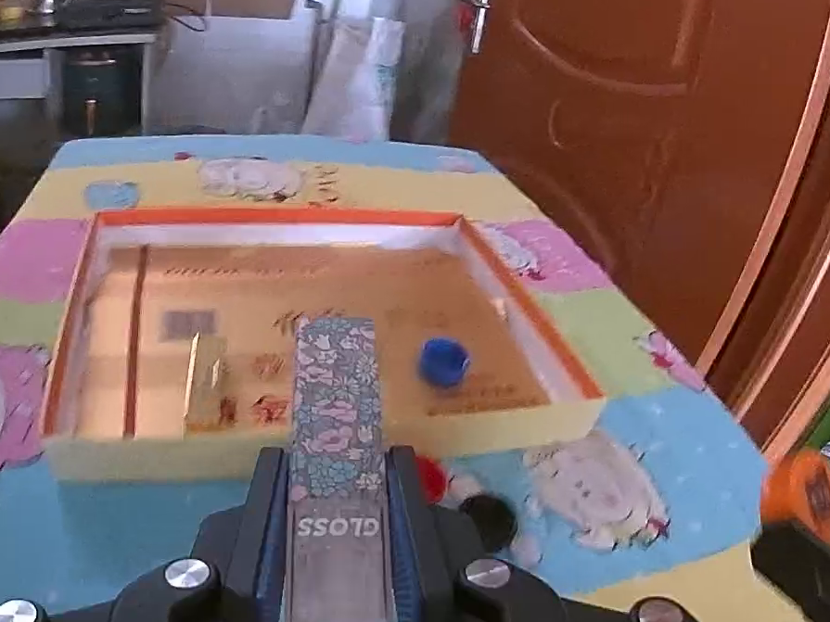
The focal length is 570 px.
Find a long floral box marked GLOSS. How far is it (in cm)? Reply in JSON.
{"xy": [337, 402], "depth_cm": 12.2}
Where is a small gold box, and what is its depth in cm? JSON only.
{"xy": [208, 378], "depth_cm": 29.0}
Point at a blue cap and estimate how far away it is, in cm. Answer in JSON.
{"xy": [445, 360], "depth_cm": 34.1}
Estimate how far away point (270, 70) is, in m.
2.10
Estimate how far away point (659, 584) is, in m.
0.23
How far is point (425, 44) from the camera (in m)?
1.74
